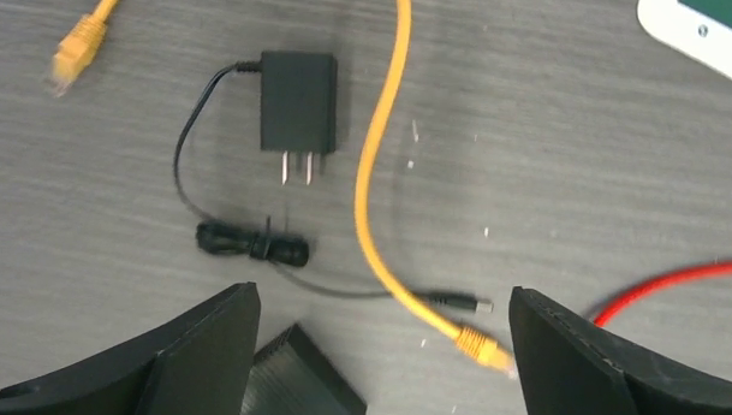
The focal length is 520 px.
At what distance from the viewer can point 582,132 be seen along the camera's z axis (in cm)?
27.3

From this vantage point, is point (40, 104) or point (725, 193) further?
point (40, 104)

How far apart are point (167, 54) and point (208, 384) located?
0.223 m

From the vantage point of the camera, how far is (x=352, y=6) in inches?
10.76

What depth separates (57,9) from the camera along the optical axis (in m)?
0.285

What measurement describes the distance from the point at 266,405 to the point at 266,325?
0.148 ft

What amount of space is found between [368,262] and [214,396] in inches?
7.12

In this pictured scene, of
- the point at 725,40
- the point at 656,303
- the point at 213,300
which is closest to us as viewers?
the point at 213,300

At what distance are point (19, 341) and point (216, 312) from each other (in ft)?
0.876

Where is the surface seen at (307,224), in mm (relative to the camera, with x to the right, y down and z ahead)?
(-32, 10, 290)

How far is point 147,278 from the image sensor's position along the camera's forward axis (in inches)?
11.88

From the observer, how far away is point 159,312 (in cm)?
30.4

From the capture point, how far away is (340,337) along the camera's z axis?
0.298 meters

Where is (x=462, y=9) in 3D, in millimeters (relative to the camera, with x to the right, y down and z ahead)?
(50, -102, 269)

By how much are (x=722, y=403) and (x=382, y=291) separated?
0.239 metres

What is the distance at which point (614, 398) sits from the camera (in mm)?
77

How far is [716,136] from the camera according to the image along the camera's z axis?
0.878 ft

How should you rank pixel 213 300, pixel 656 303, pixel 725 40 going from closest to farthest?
pixel 213 300, pixel 725 40, pixel 656 303

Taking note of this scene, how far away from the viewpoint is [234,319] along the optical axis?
0.128m

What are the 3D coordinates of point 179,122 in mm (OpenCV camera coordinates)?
(-100, -46, 288)

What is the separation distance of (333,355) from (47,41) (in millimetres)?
231

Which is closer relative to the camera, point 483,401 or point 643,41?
point 643,41

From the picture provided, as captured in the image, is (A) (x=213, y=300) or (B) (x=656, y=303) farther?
(B) (x=656, y=303)
